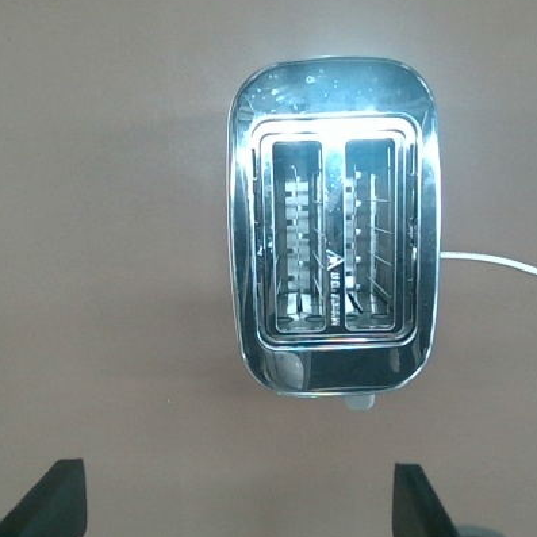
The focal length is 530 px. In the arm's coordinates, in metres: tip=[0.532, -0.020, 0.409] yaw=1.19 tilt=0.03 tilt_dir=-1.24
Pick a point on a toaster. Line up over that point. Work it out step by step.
Toaster: at (333, 263)
Where the gripper would land: (270, 320)
Gap right in the picture ≈ 0.047 m
Gap up in the picture ≈ 0.044 m
Picture right, in the arm's axes = (cos(yaw), sin(yaw)) = (cos(1.19), sin(1.19)) = (0.372, 0.928)
Picture up, in the arm's axes = (-sin(yaw), cos(yaw)) = (-0.928, 0.372)
Move = gap right × picture right + gap up × picture up = 0.047 × (0.372, 0.928) + 0.044 × (-0.928, 0.372) = (-0.023, 0.060) m
Target = tip + move = (0.532, -0.020) + (-0.023, 0.060) = (0.509, 0.040) m
Length of the move = √((-0.023)² + 0.060²) = 0.064 m
Lined up already (within 0.02 m)? 0.064 ≥ 0.02, so no
